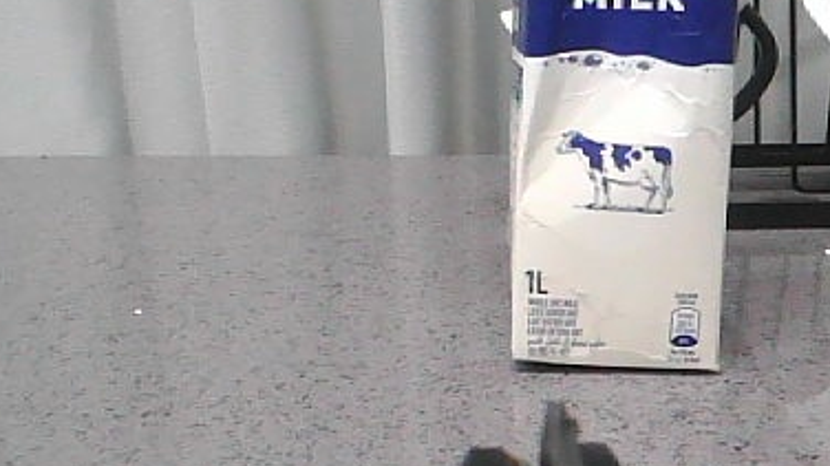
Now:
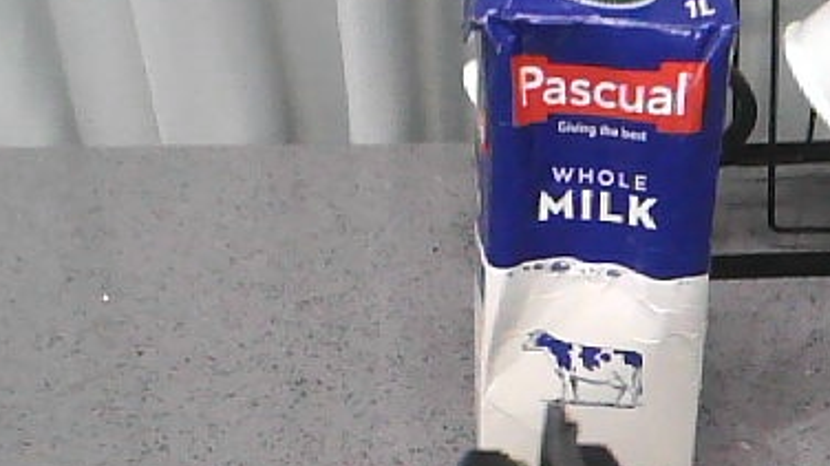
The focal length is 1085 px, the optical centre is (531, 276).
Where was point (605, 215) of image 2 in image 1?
[636, 3]
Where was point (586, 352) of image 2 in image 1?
[617, 151]
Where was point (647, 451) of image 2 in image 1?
[677, 266]
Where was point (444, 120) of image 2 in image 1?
[476, 133]
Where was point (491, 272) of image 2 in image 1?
[527, 65]
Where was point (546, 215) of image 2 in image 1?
[580, 4]
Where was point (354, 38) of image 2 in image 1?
[396, 50]
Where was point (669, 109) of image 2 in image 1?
out of view
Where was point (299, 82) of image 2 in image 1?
[342, 97]
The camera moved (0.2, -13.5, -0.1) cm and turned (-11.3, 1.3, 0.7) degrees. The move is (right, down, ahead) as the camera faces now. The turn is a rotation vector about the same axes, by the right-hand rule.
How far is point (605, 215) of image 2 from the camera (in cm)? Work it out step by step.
Match in image 1: (636, 3)
Lens distortion: small
With the camera's turn undone = (636, 3) rotated by (11.3, -1.3, -0.7) degrees = (613, -240)
Shift in y = -240 - 215 = -455 px
Pixels from centre = -240 - 276 = -516 px
Depth = (focal length · move down - pixels from centre · move ahead) / shift = (1085 · (-13.5) - (-516) · (-0.1)) / (-455) = (-14647.5 - 51.6) / (-455) = -14699.1 / (-455) = 32.3 cm
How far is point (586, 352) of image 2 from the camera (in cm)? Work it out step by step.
Match in image 1: (617, 151)
Lens distortion: small
With the camera's turn undone = (617, 151) rotated by (11.3, -1.3, -0.7) degrees = (592, -74)
Shift in y = -74 - 352 = -426 px
Pixels from centre = -74 - 276 = -350 px
Depth = (focal length · move down - pixels from centre · move ahead) / shift = (1085 · (-13.5) - (-350) · (-0.1)) / (-426) = (-14647.5 - 35) / (-426) = -14682.5 / (-426) = 34.5 cm
